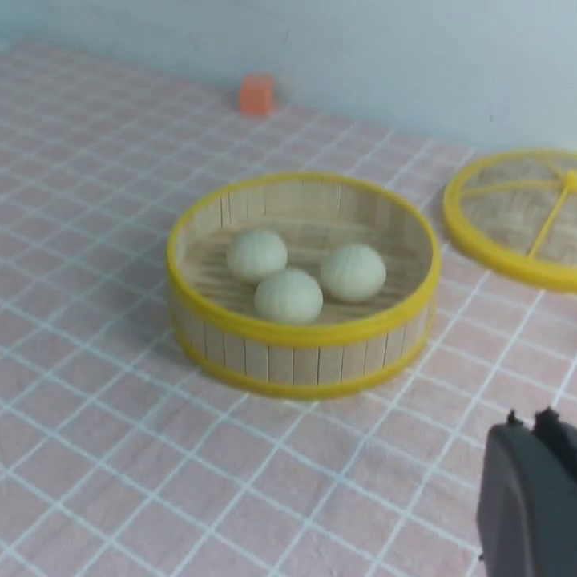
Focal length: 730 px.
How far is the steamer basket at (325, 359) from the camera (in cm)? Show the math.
Physical span ~ 20.1 cm
Edges: (171, 286), (436, 286)
Span in the image = 436 - 171 = 265 px
Distance from the camera = focal length * physical span / span in the image = 730 * 20.1 / 265 = 55.4 cm
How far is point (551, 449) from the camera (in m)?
0.100
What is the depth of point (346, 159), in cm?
84.6
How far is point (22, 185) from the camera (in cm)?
82.1
